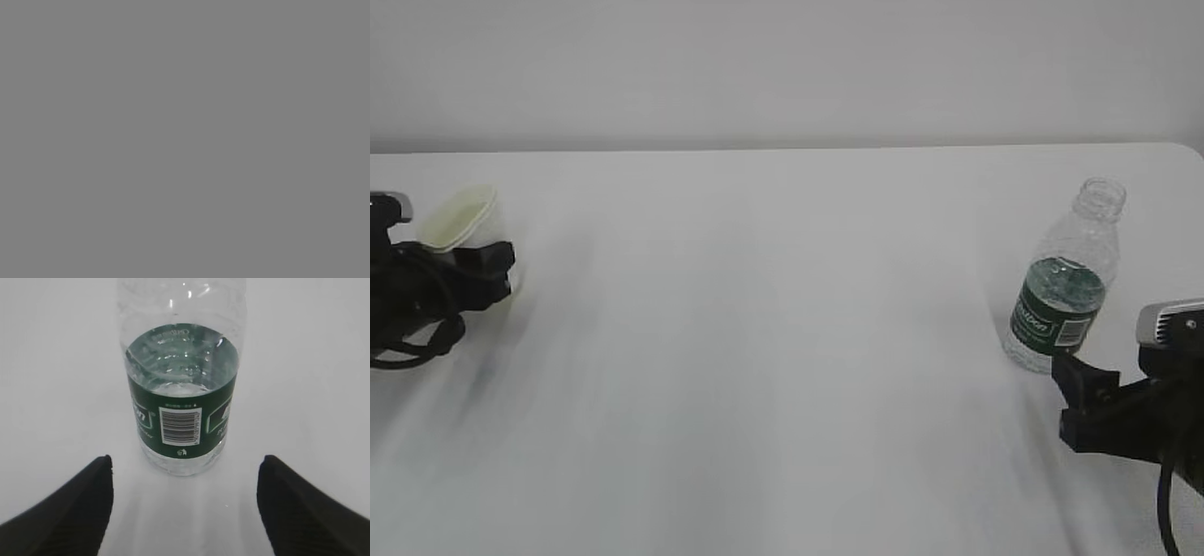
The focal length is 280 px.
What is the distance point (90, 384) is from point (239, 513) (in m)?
0.166

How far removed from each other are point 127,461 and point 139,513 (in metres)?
0.039

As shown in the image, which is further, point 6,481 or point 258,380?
point 258,380

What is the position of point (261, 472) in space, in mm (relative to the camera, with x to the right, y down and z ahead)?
(30, 27, 115)

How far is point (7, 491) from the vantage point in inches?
7.26

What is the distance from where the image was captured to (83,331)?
313mm

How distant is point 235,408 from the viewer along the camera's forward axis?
23.3cm

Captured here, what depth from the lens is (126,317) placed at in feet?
1.089

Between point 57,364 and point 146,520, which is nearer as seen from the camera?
point 146,520

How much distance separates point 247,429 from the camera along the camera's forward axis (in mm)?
218

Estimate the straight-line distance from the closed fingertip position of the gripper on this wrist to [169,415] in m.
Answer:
0.031

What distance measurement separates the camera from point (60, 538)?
7.3 cm

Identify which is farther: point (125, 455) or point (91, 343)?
point (91, 343)

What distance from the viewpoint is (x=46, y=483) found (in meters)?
0.188

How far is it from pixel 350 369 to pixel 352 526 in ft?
0.768

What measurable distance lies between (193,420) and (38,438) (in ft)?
0.440

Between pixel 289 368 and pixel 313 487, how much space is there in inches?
7.67

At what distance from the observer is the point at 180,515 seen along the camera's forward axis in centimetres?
17.3

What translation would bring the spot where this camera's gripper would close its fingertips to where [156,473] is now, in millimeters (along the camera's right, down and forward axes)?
(-19, 20, 72)

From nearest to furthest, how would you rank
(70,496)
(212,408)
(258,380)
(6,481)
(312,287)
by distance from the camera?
(70,496), (212,408), (6,481), (258,380), (312,287)

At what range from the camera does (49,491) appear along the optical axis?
18.5 centimetres

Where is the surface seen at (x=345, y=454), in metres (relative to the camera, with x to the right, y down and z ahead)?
(0.112, 0.033, 0.202)

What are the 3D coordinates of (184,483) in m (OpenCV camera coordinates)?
(-0.001, 0.051, 0.188)

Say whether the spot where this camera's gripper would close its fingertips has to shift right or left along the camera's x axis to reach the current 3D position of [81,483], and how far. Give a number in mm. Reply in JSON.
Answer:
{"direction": "left", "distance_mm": 33}

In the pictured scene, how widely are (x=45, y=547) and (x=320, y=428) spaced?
20.5 centimetres

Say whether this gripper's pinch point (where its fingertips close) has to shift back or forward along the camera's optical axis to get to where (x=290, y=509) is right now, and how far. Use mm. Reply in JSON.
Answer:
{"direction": "back", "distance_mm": 31}

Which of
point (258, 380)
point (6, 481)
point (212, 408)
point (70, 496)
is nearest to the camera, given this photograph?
point (70, 496)
